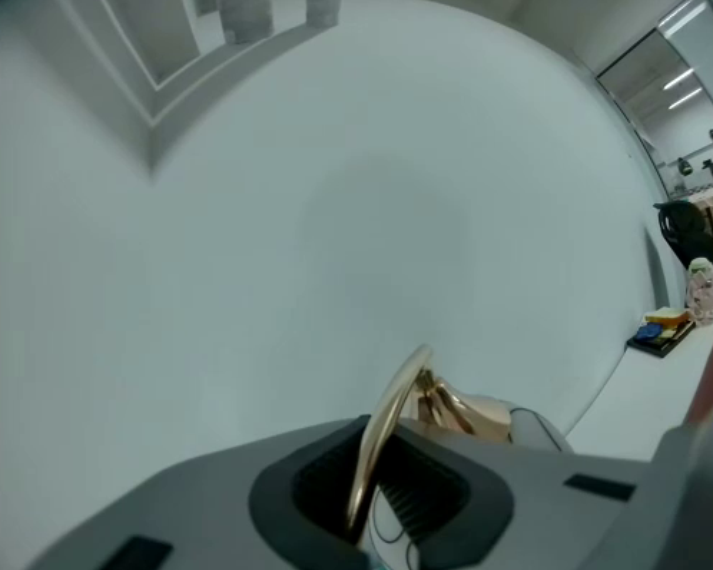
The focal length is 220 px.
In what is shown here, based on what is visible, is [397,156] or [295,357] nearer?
[295,357]

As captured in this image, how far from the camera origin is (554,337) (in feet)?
1.04

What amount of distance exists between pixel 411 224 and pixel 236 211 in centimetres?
25.7

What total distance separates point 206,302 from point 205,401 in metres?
0.13

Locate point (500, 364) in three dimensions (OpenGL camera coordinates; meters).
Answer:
(0.236, -0.127, -0.296)

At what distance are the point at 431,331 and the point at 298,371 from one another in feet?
0.62

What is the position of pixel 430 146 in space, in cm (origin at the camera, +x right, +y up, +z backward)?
(13.0, 25.5, -35.2)

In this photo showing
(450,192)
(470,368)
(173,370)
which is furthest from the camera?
(450,192)

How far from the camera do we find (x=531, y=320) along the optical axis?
12.42 inches

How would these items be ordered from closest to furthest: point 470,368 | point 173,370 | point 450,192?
point 173,370 → point 470,368 → point 450,192

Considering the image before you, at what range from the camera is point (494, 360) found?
0.30 m

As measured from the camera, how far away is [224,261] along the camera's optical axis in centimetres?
27.3

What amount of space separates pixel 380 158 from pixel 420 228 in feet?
0.45

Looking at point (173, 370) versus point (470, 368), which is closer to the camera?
point (173, 370)

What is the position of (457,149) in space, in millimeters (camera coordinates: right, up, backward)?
(188, 264, -360)

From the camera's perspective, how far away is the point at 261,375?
0.25 metres

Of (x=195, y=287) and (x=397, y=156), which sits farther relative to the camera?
(x=397, y=156)

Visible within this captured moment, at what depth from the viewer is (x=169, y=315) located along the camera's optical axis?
24.1 centimetres

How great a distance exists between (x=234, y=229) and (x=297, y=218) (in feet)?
0.30

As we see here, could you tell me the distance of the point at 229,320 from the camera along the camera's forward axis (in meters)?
0.26

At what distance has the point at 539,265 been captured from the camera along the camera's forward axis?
0.34 meters

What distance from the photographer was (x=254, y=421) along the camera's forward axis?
9.25 inches

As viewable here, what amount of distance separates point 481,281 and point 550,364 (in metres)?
0.23
